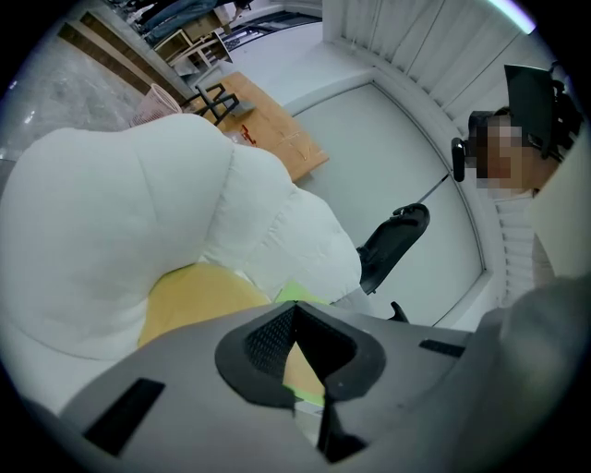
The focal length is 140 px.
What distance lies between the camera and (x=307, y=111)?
1.291m

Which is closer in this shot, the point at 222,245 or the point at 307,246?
the point at 222,245

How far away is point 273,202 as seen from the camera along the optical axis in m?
0.341

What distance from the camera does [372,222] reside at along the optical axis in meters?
1.267

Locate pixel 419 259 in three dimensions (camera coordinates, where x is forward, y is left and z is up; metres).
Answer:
(1.213, -1.348, -0.273)

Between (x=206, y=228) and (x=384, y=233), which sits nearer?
(x=206, y=228)

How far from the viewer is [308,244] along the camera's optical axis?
0.392 meters

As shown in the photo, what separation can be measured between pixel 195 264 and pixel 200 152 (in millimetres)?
193

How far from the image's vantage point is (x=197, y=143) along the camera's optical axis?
164 millimetres

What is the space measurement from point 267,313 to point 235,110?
1429mm

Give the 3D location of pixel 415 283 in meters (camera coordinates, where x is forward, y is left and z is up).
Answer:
(1.223, -1.323, -0.546)

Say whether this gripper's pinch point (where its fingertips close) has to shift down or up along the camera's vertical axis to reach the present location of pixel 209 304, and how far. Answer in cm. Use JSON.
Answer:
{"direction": "down", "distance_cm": 6.7}

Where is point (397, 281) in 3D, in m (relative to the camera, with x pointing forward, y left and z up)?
(1.244, -1.075, -0.500)

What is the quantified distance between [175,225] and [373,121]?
1.985 meters

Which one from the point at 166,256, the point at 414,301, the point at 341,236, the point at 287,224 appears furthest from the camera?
the point at 414,301

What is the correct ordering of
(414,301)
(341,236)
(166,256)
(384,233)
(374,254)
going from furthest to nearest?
(414,301) → (384,233) → (374,254) → (341,236) → (166,256)

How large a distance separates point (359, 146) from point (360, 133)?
0.177m

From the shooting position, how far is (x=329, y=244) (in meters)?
0.432

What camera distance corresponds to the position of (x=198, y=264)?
8.97 inches

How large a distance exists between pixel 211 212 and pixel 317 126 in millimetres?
1608

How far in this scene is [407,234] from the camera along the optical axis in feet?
1.828

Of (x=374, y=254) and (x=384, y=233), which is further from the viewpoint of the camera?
(x=384, y=233)

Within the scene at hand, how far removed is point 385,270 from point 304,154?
3.410ft

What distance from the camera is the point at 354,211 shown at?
1.283 metres

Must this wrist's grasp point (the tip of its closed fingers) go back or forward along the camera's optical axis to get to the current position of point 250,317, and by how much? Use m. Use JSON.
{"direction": "back", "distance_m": 0.035}

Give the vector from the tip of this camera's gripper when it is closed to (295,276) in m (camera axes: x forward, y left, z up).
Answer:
(0.275, 0.011, -0.067)

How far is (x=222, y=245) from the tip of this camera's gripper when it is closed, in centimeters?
22.9
